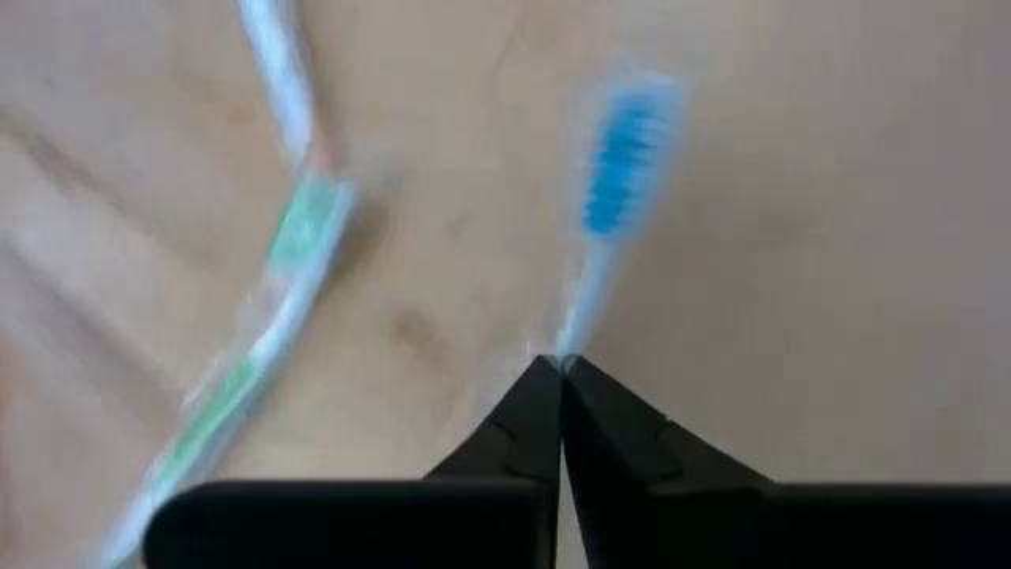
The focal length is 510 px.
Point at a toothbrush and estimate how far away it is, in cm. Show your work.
Location: (643, 117)
Edge pixels: (590, 336), (655, 75)
Apparent span = sqrt((655 - 590)^2 + (336 - 75)^2) = 269 px
Physical span ≈ 6.5 cm
Distance from the camera = focal length * physical span / apparent span = 510 * 6.5 / 269 = 12.3 cm
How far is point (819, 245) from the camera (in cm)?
11.0
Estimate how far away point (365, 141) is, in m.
0.152
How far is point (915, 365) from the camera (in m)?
0.106
